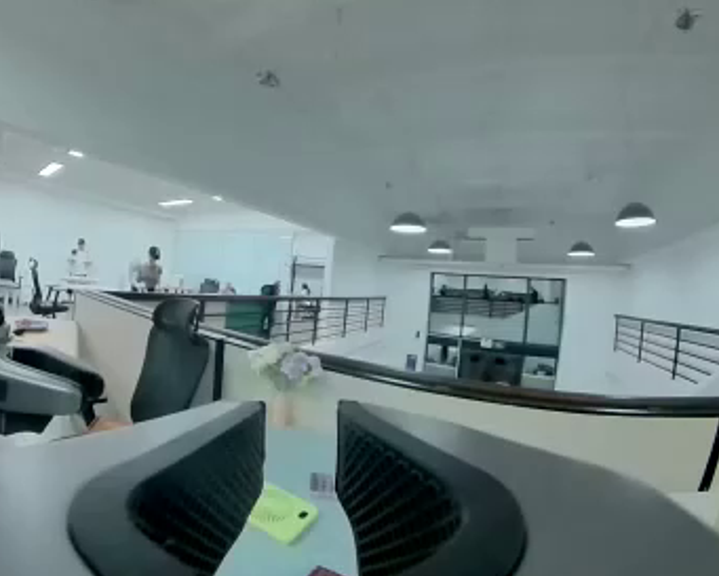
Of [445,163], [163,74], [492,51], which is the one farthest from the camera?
[445,163]

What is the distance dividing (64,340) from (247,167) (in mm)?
2578

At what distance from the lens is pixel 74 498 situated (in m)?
0.036

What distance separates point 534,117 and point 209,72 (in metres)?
3.864

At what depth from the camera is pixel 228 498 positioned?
76 mm

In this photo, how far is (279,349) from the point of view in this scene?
1.106 m

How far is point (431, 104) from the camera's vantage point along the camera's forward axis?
3.448 meters

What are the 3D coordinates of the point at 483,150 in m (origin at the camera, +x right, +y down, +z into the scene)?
(1.896, -1.974, 4.390)

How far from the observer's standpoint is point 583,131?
11.886ft

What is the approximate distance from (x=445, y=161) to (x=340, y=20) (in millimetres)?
2965

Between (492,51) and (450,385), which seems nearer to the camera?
(450,385)

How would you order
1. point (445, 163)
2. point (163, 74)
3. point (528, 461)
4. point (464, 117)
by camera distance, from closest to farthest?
point (528, 461)
point (163, 74)
point (464, 117)
point (445, 163)

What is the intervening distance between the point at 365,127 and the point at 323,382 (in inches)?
146.80

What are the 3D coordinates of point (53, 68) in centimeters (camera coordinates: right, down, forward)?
(-216.2, -153.5, 131.0)

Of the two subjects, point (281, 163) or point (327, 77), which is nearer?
point (327, 77)

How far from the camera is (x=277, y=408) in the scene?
1.132 m

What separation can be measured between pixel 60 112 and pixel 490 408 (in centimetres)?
303.7

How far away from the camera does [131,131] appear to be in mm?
2034

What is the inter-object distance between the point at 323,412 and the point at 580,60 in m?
3.861

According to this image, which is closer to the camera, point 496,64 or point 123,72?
point 123,72

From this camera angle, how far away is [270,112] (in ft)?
10.845

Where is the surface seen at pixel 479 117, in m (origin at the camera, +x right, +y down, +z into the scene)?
(1.581, -2.101, 3.630)

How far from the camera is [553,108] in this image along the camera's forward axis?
3.295 m
